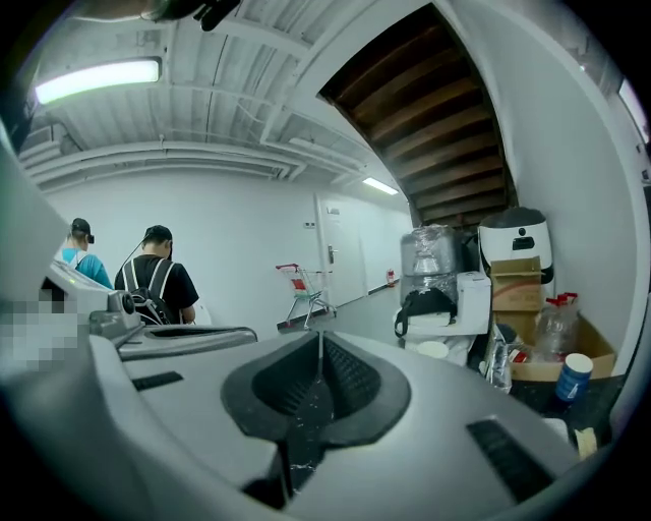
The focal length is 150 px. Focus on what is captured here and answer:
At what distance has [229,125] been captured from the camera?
1301 millimetres

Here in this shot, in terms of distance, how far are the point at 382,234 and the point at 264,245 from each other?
9.605 feet

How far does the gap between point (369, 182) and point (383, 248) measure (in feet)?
5.667

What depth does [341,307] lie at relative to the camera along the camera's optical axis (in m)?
2.634

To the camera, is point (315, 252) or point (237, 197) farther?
point (315, 252)

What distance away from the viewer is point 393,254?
13.020 ft

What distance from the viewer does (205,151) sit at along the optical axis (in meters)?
1.266

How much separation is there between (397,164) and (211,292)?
2.656 m

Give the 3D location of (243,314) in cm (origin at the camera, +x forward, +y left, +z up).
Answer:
(174.4, 100.6, -73.6)

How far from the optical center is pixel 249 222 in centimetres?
189.9

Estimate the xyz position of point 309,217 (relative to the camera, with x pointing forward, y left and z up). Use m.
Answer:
(2.482, 0.228, 0.647)

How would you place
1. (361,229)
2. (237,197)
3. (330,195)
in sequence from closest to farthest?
1. (237,197)
2. (330,195)
3. (361,229)

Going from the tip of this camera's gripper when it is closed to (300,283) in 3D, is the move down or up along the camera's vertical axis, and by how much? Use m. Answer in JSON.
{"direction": "down", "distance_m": 0.295}

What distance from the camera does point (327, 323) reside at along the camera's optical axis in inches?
82.28

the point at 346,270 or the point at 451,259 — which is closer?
the point at 451,259

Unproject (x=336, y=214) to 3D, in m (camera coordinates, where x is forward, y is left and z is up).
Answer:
(2.843, -0.238, 0.801)

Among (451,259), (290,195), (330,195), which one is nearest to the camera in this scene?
(451,259)

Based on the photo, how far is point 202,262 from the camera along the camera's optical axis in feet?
4.997

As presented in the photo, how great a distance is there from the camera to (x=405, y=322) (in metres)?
0.898

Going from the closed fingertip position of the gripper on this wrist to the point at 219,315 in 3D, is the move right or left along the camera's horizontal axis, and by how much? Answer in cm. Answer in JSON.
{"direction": "left", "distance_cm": 123.9}

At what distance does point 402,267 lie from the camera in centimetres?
139.8

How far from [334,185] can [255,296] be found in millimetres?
2432

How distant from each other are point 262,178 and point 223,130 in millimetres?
845

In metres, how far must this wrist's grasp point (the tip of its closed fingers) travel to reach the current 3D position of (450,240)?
1.466

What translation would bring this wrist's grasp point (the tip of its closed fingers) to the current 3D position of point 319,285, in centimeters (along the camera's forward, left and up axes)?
(236.9, 5.3, -41.8)

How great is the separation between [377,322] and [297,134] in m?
2.684

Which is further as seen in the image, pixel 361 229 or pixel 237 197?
pixel 361 229
